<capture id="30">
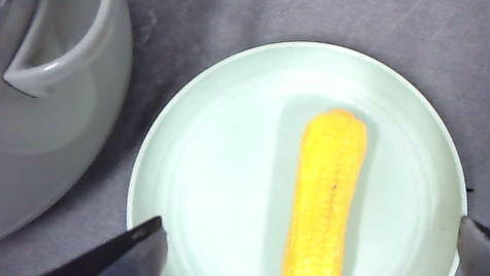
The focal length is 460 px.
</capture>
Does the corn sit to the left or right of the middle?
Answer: right
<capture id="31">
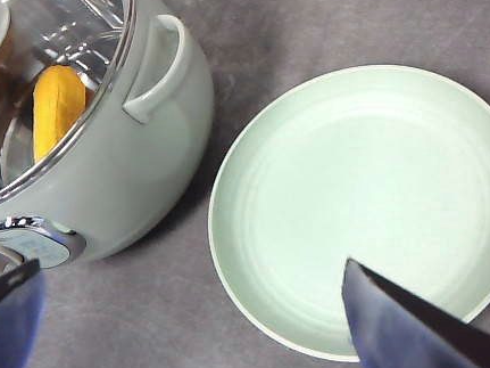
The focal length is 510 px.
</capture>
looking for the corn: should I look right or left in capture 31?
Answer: left
